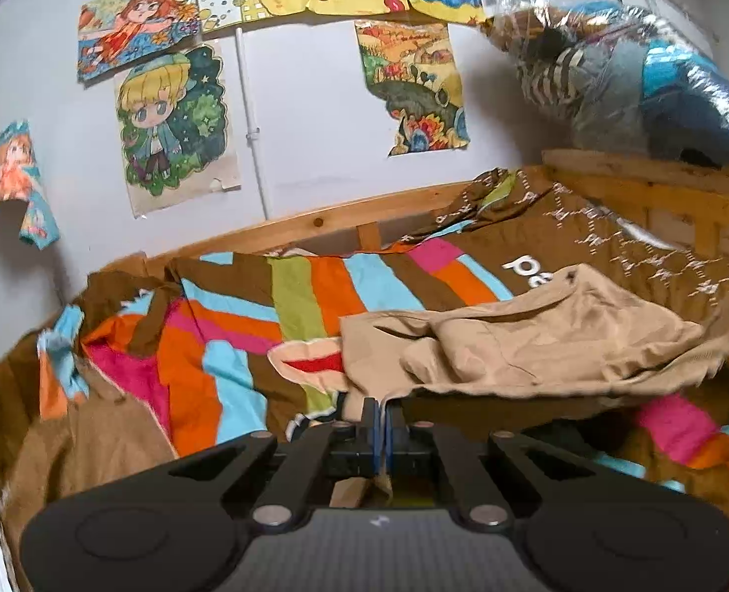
**Question:** Work out how far the striped multicoloured bedspread at <298, 302> is from the camera's viewpoint. Report lengths in millimetres. Just the number.
**Answer:** 621

**Question:** Tell me how far into the scene the spot at <334, 7> sits, measured from the camera. Report lengths in millimetres. Just the number.
**Answer:** 684

**Question:** Give me the range from the camera to the spot at <156, 379>. Report lengths in millimetres. Just the number.
**Answer:** 368

**Question:** Guess how far the spot at <168, 431> is from the lens. Report lengths in millimetres. Just the number.
**Answer:** 281

